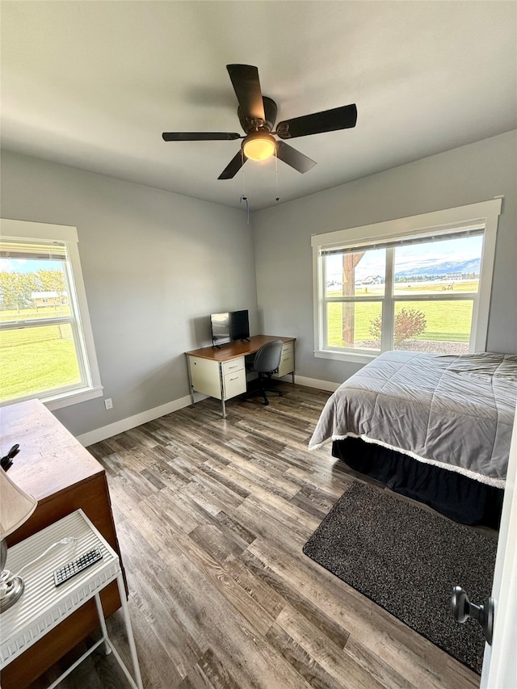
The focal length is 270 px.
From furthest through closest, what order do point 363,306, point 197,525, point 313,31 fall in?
point 363,306
point 197,525
point 313,31

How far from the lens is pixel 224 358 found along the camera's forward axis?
3119mm

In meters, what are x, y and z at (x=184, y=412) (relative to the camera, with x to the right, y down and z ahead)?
(-0.95, 0.87, 3.45)

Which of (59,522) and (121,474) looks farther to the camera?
(121,474)

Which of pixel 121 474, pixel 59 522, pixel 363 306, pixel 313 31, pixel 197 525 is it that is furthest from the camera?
pixel 363 306

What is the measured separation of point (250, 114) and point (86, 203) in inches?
75.0

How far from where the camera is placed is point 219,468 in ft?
7.57

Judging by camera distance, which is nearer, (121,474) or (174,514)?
(174,514)

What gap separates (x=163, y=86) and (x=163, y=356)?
2476 millimetres

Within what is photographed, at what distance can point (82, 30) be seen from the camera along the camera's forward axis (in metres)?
1.23

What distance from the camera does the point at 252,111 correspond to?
1.52 metres

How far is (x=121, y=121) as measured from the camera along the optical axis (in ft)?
6.09

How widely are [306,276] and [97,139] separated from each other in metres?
2.66

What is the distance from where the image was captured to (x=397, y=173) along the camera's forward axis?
2.86 metres

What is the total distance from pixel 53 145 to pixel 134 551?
9.77 feet

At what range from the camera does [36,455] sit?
4.09 feet

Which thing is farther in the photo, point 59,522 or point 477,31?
point 477,31

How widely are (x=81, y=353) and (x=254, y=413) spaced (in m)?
1.99

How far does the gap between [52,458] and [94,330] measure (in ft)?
5.89

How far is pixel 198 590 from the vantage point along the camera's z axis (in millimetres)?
1379

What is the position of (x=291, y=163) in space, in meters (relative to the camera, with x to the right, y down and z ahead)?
(0.24, -1.35, 2.01)

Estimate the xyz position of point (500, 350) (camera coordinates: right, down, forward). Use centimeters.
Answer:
(234, 6, 260)

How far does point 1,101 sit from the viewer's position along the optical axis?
1.61 meters
